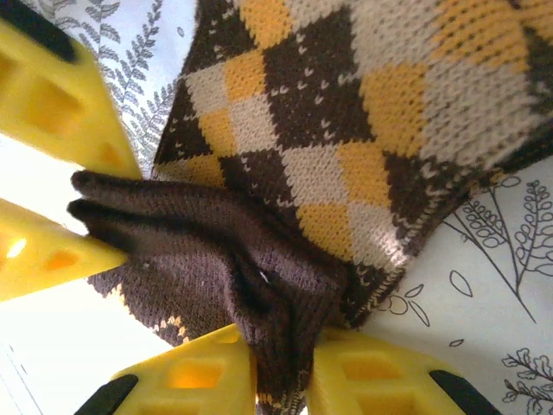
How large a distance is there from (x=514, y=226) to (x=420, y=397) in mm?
38

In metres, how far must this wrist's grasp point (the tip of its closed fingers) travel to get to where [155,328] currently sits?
0.036

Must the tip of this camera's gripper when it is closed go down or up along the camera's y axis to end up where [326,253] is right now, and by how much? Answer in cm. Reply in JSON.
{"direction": "up", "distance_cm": 2.6}

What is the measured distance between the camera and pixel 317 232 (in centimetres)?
6.9

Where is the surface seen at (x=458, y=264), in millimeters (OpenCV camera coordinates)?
(39, 13, 74)

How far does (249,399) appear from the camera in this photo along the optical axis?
6.4 cm

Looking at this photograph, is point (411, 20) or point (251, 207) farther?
point (251, 207)

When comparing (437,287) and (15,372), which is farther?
(15,372)

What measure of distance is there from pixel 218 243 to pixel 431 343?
5.6 centimetres

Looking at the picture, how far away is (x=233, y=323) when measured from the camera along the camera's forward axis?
8.3cm

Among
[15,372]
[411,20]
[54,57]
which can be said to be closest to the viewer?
[411,20]

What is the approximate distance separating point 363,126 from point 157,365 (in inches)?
2.38

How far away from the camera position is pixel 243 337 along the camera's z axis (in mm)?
75

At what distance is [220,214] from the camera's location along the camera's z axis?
0.077 m

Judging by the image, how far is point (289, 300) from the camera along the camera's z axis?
0.072 m

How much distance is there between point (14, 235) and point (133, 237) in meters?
0.025

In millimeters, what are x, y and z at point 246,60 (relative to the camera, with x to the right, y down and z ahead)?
(-7, -32, 73)

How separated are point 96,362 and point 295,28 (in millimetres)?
173

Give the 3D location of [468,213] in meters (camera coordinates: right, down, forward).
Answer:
(0.040, 0.001, 0.071)

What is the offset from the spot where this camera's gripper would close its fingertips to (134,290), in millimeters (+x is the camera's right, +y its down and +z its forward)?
(-42, -12, 1)

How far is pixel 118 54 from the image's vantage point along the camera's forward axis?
0.379 feet

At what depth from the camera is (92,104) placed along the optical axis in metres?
0.077

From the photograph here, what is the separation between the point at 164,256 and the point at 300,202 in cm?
4.0

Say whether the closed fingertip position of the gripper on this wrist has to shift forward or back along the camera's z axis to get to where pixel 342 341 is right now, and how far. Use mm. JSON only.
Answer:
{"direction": "back", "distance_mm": 18}

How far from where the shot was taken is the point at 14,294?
0.239ft

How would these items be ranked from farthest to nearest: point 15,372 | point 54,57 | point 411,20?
1. point 15,372
2. point 54,57
3. point 411,20

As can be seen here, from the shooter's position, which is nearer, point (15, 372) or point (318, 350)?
point (318, 350)
